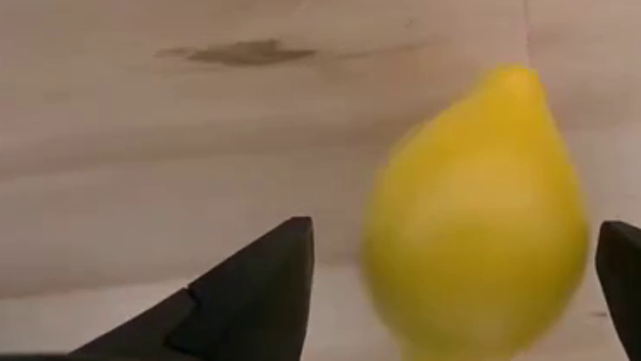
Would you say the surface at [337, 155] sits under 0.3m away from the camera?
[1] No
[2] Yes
[2] Yes

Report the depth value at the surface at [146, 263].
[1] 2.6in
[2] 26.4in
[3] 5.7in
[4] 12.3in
[3] 5.7in

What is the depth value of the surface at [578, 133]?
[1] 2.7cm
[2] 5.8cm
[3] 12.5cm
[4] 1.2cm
[3] 12.5cm

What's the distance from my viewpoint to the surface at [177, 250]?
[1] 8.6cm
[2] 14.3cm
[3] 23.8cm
[2] 14.3cm

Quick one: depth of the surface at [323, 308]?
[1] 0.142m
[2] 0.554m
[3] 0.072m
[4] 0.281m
[1] 0.142m

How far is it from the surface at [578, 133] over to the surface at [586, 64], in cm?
1.6cm.

